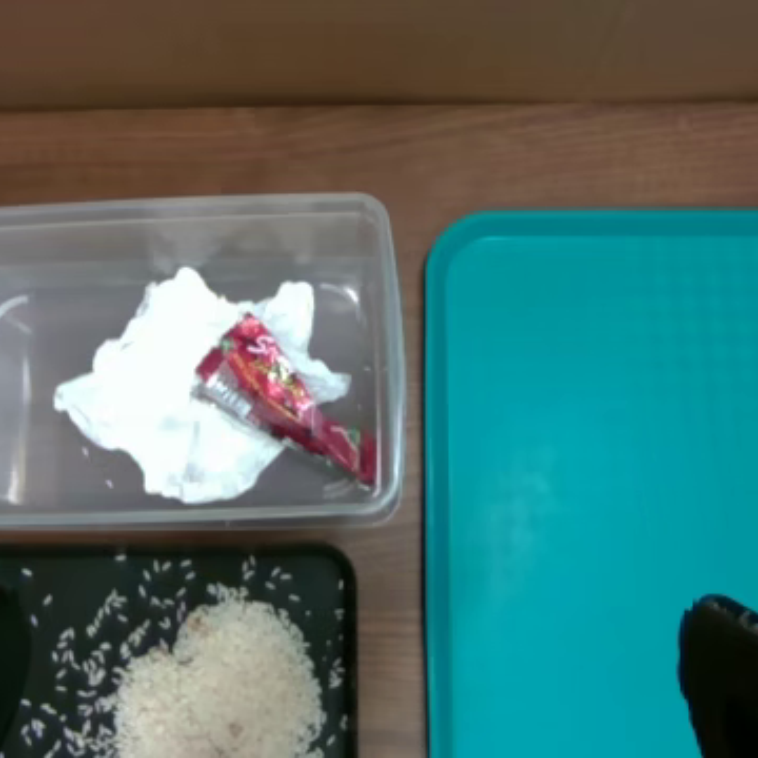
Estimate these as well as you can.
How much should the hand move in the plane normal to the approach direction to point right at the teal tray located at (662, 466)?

Right: 8.0 in, down: 7.1 in

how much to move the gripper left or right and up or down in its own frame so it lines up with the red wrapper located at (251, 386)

Left: 2.6 in, down: 4.7 in

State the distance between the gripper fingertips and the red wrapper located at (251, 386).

About 13.5 in

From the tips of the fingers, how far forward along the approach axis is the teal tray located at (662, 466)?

About 12.5 in

